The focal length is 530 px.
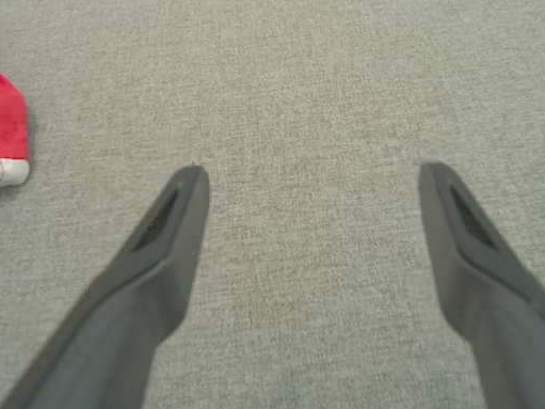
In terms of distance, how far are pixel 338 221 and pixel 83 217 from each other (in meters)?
0.098

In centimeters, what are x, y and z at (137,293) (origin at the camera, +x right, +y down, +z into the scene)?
(-2.0, 1.3, 8.0)

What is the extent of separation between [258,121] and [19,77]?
13.2 centimetres

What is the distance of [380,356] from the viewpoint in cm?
17.0

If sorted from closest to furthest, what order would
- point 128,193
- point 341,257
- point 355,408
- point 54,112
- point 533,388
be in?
point 533,388
point 355,408
point 341,257
point 128,193
point 54,112

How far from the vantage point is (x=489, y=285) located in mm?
79

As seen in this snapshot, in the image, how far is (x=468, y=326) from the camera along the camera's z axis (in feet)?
0.276

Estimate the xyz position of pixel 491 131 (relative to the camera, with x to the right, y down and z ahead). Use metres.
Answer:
(0.091, -0.030, 0.213)

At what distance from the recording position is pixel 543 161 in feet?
0.664

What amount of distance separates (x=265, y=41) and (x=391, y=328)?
15.8 centimetres

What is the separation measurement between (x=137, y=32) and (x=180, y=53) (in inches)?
1.38

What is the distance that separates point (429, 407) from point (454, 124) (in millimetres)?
113

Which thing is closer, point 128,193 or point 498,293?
point 498,293

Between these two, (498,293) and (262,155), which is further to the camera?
(262,155)

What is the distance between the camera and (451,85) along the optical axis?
0.760 ft

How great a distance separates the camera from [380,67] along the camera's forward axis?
0.243 meters

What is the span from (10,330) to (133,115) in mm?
100

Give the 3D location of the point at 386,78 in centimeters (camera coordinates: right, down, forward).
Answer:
(5.3, -5.8, 23.8)

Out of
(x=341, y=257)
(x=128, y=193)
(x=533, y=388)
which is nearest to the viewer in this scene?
(x=533, y=388)

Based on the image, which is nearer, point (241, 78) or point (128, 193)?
point (128, 193)

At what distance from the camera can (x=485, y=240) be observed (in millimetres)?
88

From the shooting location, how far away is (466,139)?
21.3 cm

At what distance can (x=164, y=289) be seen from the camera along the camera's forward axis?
0.279 ft
